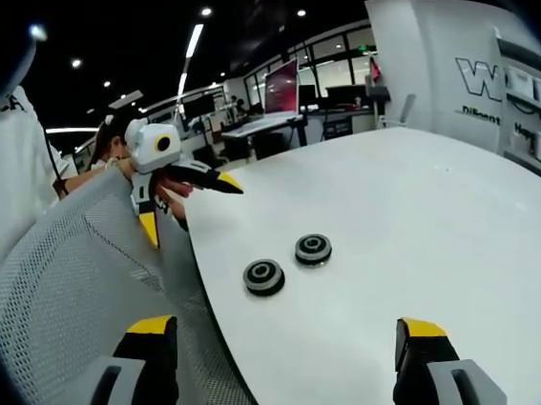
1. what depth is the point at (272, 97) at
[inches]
31.4
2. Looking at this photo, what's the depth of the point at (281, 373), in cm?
11.8
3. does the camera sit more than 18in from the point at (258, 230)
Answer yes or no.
no
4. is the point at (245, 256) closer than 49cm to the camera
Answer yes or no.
yes
